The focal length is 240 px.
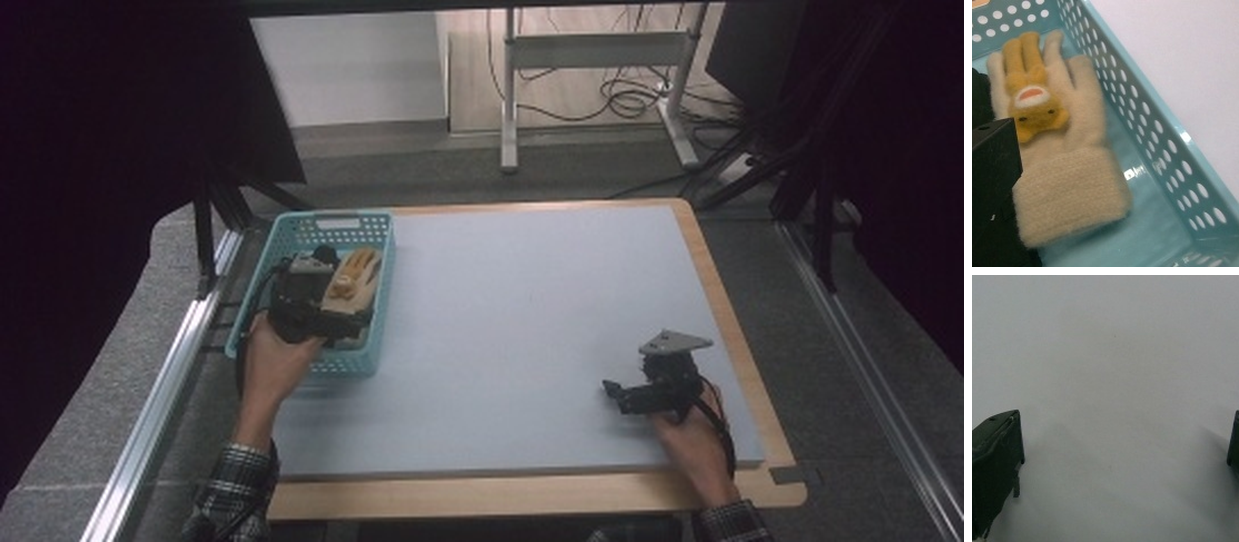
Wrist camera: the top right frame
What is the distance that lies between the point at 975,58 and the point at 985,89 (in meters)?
0.070

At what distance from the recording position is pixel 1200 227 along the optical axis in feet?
0.506

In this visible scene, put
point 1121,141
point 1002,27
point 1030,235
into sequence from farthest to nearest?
point 1002,27 > point 1121,141 > point 1030,235

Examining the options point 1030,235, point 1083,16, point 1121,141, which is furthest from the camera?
point 1121,141

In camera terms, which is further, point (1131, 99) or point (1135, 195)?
point (1135, 195)

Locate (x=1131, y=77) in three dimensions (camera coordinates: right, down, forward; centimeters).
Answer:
(1.7, -3.6, 15.6)

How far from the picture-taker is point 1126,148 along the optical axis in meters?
0.214

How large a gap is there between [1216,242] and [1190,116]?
0.396 ft

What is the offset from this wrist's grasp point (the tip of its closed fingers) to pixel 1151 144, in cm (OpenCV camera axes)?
(2.1, 1.2, 6.6)

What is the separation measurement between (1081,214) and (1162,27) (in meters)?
0.232

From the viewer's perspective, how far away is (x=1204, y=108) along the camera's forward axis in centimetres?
23.0

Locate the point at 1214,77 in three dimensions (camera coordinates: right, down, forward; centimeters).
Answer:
(11.4, -5.9, 24.5)

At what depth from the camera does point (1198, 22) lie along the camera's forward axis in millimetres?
281

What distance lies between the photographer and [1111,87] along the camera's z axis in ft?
0.669

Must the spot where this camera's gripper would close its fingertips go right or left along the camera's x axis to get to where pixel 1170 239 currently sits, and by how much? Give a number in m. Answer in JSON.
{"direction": "right", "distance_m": 0.037}

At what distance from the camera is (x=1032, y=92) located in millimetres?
169

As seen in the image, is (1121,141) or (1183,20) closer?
(1121,141)

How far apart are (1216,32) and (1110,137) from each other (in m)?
0.182

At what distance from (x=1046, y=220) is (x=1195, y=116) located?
16.0 centimetres

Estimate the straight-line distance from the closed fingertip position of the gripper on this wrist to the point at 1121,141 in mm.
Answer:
111

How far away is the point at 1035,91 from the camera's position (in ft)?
0.556

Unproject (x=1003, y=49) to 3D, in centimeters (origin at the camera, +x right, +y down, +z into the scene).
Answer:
(-9.8, -8.1, 24.1)

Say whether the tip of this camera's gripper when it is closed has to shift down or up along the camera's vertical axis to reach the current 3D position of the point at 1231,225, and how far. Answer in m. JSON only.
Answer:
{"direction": "down", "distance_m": 0.051}

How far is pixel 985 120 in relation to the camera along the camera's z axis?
203mm

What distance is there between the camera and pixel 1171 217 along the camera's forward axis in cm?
18.6

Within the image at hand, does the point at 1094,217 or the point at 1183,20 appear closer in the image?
the point at 1094,217

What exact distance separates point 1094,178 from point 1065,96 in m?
0.070
